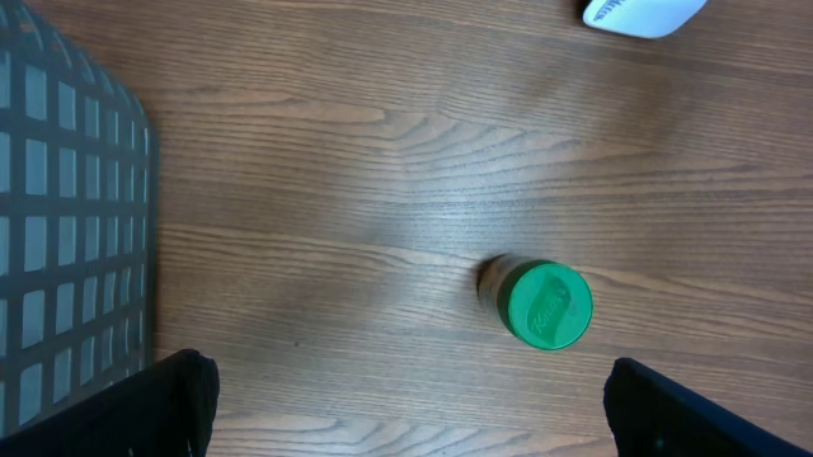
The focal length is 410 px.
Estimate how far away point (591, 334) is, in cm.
39.4
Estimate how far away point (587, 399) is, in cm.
39.6
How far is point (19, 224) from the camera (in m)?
0.185
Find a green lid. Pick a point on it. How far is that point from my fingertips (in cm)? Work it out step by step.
Where the fingertips would meet: at (404, 375), depth: about 9.5 cm
Green lid: at (551, 298), depth: about 30.2 cm
Forward = object depth - fingertip depth = 30.2 - 9.5 = 20.7 cm
Right of the fingertips: about 10.6 cm
Down from the fingertips: about 1.7 cm
Total distance = sqrt(forward^2 + right^2 + down^2) = sqrt(20.7^2 + 10.6^2 + 1.7^2) = 23.3 cm
